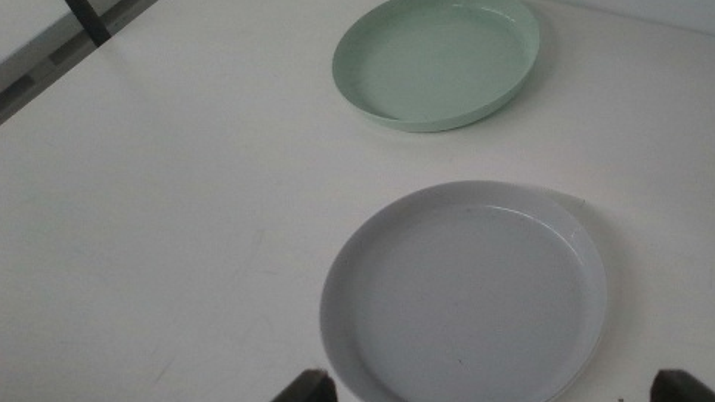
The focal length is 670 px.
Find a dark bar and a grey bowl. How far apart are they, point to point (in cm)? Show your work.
Dark bar: pixel (76, 6), depth ≈ 67.2 cm
Grey bowl: pixel (461, 299), depth ≈ 45.6 cm
Gap across the image ≈ 47.2 cm
Depth gap = 67.2 - 45.6 = 21.6 cm
Total distance = sqrt(gap across the image^2 + depth gap^2) = sqrt(47.2^2 + 21.6^2) = 51.9 cm
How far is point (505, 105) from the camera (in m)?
0.58
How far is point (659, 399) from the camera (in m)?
0.11
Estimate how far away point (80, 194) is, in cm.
58.7
